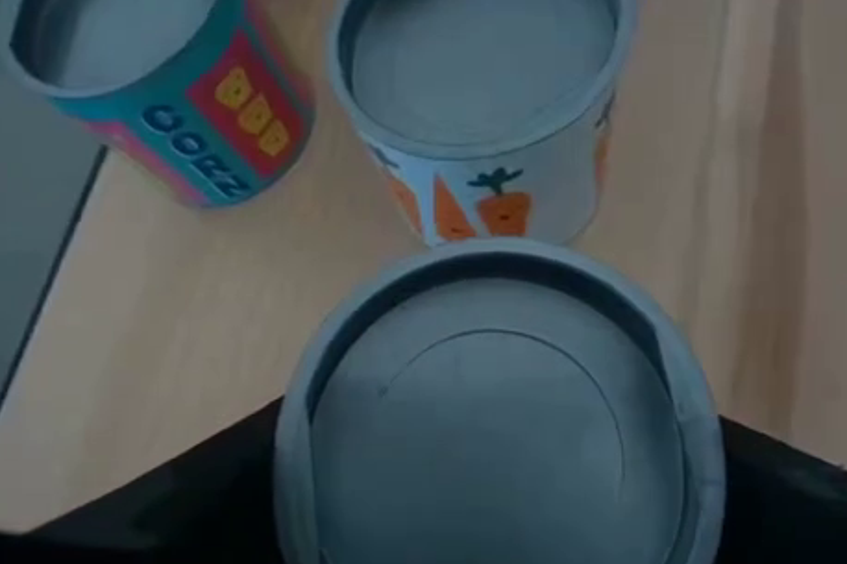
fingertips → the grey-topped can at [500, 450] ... 2cm
